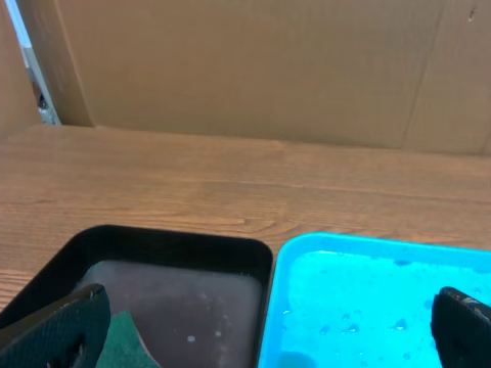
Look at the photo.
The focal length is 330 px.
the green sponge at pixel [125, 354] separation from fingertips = 6.9 in
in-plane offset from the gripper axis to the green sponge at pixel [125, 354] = left: 3.8 in / down: 4.9 in
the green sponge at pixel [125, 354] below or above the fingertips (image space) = below
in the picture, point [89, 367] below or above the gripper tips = below
